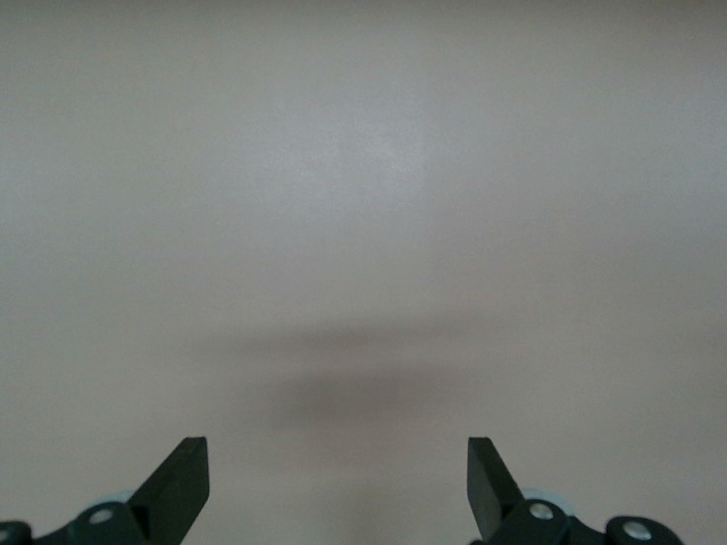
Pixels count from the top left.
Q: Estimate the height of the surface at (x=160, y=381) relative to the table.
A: About 0.000 m
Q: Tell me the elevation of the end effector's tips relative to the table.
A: About 0.420 m
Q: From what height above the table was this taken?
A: About 0.576 m
